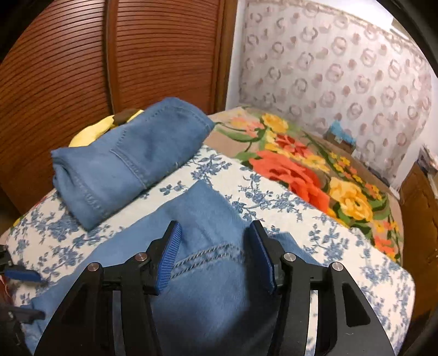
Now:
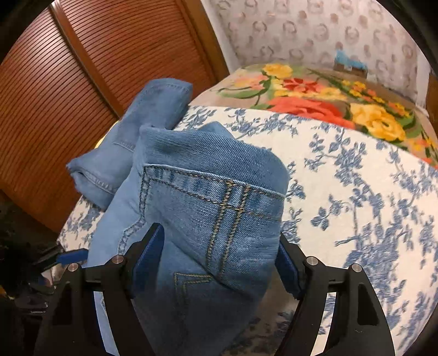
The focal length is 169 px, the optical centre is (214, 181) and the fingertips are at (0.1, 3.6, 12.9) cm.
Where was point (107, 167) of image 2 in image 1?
[106, 184]
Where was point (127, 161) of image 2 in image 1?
[129, 185]
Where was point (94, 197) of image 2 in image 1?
[78, 211]
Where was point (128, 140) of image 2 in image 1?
[136, 161]
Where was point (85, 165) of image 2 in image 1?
[76, 166]
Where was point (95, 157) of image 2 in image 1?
[91, 162]
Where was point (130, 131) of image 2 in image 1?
[139, 149]
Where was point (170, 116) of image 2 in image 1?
[186, 152]
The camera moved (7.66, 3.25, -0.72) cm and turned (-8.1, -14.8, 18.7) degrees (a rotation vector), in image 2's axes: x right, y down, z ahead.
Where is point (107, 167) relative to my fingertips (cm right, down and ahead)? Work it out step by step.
In image 1: (106, 184)
Lens distortion: significant, but it mostly cancels in the depth
Corrected for the turn = (106, 184) rotated by (8.1, 14.8, -18.7) degrees = (162, 185)
Parallax in x = 162 - 107 = 55 px
Pixels from centre = 162 - 214 = -52 px
Depth = (focal length · move right - pixels from centre · move ahead) / parallax = (169 · 7.66 - (-52) · (-0.72)) / 55 = (1294.54 - 37.44) / 55 = 1257.1 / 55 = 22.9 cm
Right of the camera ≈ -16.8 cm
Down from the camera ≈ -2.2 cm
Offset = (right, down, depth) - fingertips = (-16.8, -2.2, 22.9) - (0.1, 3.6, 12.9) = (-16.9, -5.8, 10.0) cm
Between the fingers? no
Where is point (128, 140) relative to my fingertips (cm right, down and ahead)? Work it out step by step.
In image 1: (136, 161)
Lens distortion: too large to triangulate
Depth by eye ≈ 24.2 cm
Right of the camera ≈ -13.8 cm
Down from the camera ≈ -6.5 cm
Offset = (right, down, depth) - fingertips = (-13.8, -6.5, 24.2) - (0.1, 3.6, 12.9) = (-13.9, -10.1, 11.3) cm
Between the fingers? no
